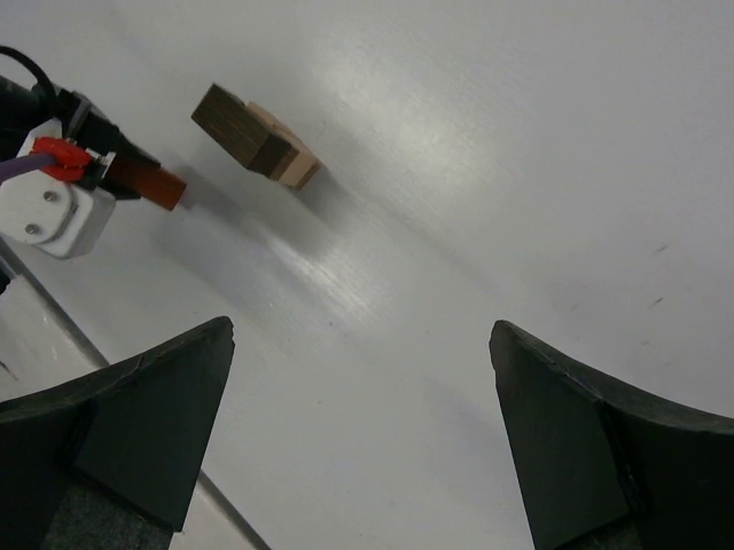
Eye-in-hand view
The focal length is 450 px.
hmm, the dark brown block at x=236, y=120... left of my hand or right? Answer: left
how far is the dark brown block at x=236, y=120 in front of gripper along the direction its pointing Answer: 18.7 cm
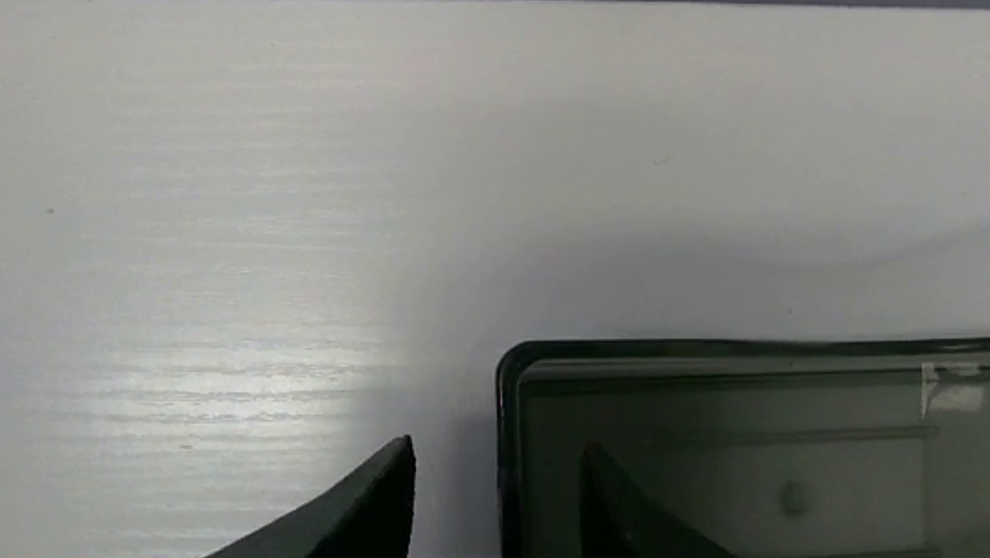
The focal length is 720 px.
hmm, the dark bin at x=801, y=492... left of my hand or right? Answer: right
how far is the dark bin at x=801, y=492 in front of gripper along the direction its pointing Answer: 1.2 cm
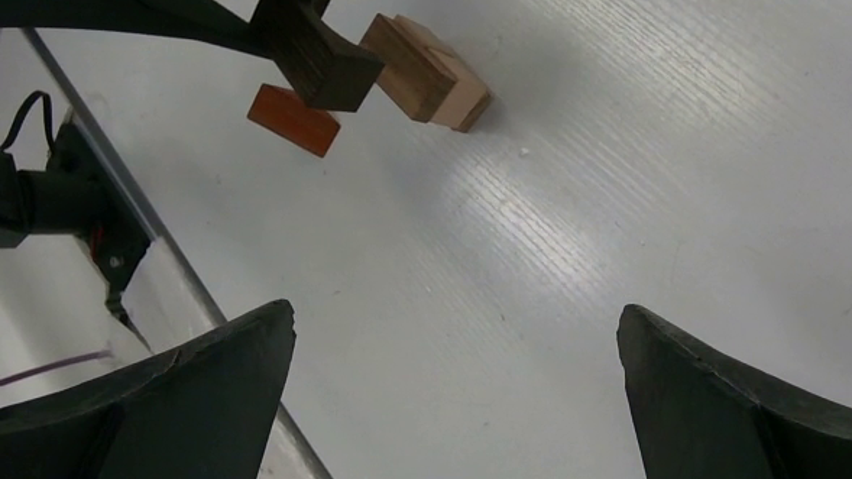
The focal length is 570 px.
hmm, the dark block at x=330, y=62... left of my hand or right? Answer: left
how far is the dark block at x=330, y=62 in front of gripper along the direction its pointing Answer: 12.9 cm
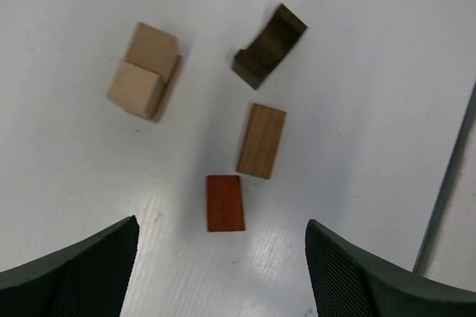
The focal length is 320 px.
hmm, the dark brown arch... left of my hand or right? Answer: right
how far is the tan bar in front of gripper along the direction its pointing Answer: 12.1 cm
